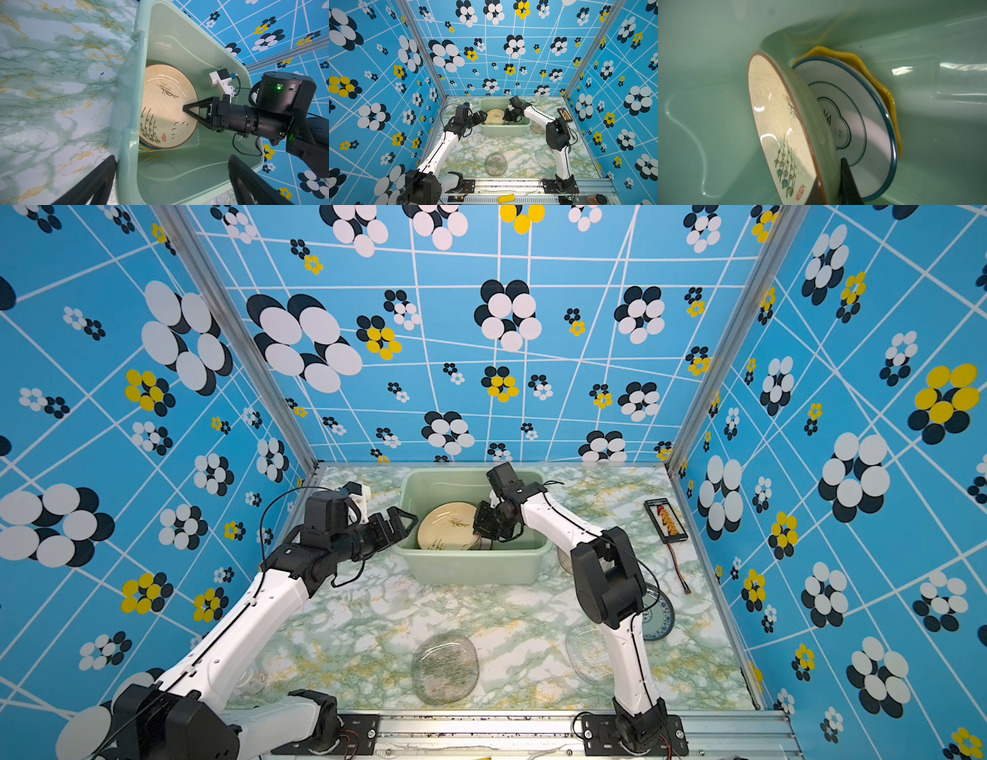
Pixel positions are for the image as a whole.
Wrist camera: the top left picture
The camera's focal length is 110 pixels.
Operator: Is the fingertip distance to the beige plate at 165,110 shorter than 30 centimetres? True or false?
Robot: True
